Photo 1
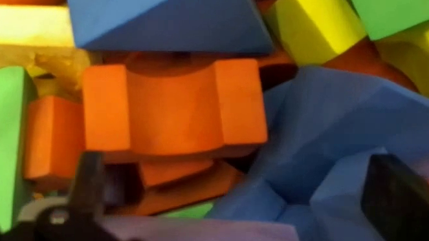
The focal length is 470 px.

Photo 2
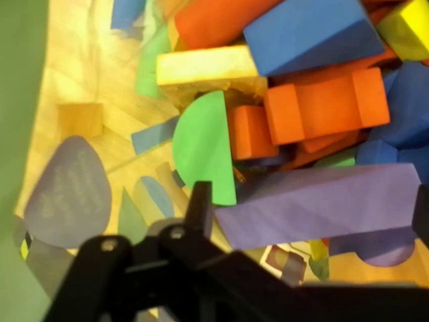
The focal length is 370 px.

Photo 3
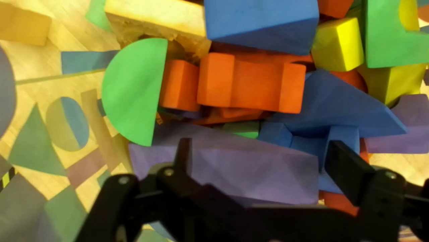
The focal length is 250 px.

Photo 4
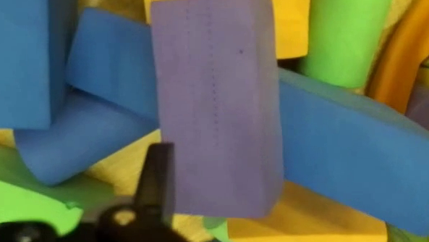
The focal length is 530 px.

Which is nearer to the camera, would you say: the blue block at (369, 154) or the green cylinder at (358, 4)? the blue block
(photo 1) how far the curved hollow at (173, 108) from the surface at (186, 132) 12 mm
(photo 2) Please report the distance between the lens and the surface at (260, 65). 239 mm
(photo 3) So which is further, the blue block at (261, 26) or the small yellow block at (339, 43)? the small yellow block
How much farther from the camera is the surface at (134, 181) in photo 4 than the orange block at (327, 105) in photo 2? 67 mm
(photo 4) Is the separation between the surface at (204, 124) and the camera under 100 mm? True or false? false
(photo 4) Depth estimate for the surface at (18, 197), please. 266 mm
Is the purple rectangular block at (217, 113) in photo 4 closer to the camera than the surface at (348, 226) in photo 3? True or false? false
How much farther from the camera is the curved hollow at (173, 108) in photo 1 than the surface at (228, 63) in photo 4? 31 mm
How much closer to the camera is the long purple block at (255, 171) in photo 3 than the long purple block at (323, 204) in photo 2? 76 mm
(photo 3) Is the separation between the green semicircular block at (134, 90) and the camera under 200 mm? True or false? true
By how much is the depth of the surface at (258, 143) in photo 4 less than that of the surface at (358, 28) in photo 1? 41 mm
